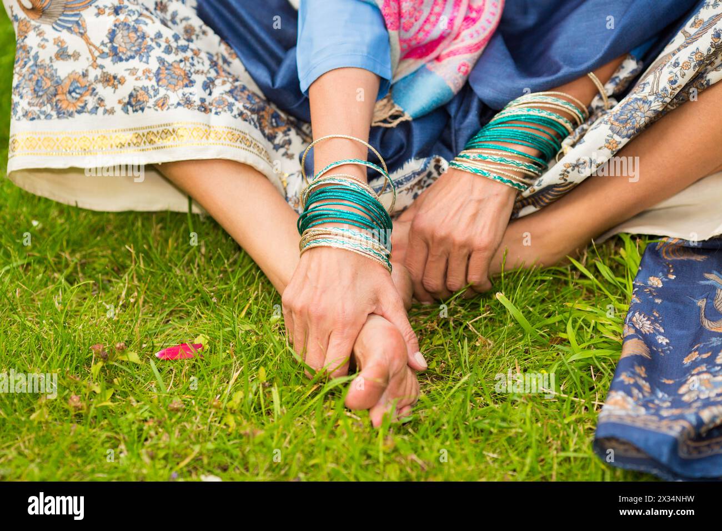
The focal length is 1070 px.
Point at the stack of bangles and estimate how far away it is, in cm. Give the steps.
Pixel: (346, 209)
Opposite edges: (311, 143), (389, 271)
Apparent size = sqrt((389 - 311)^2 + (271 - 143)^2) = 150 px
True size ≈ 10.7 cm
Depth = focal length * true size / apparent size = 1070 * 10.7 / 150 = 76.3 cm
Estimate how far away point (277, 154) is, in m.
0.88
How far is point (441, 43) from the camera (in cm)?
86.0
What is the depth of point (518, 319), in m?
0.81
